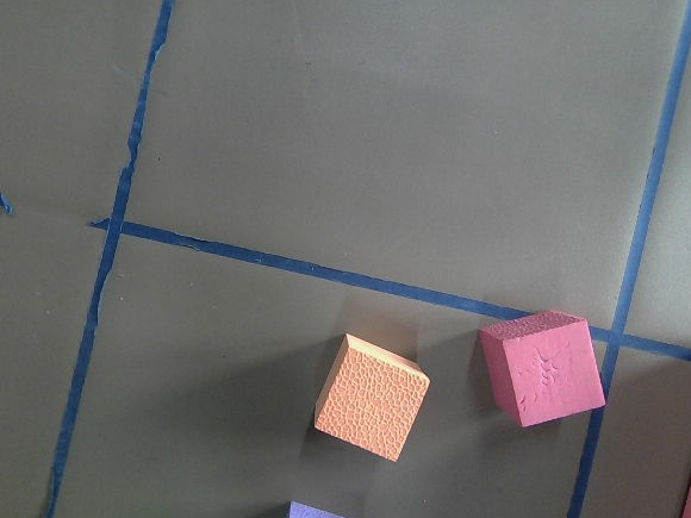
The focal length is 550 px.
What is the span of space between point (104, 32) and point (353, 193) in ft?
0.74

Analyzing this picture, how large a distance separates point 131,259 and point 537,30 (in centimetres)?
36.1

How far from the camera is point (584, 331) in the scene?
37.4cm

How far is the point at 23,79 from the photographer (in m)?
0.42

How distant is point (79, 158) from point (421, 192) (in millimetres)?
263

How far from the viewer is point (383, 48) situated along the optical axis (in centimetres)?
42.6

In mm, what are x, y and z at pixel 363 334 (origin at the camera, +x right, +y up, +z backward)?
(14, -58, -428)

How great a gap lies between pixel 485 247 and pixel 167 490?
310 mm

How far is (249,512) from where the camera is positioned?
1.396ft

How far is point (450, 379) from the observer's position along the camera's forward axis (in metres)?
0.43

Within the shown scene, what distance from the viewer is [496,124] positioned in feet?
1.41

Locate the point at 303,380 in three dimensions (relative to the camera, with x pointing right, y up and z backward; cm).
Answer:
(-3.3, -9.4, -42.6)

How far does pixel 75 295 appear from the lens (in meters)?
0.42

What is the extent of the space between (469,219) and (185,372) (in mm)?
250

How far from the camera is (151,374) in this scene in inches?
16.63

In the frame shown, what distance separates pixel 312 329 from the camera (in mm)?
426

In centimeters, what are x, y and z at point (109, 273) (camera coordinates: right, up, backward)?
(-18.1, -1.1, -42.1)

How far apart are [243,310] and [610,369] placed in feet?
0.96
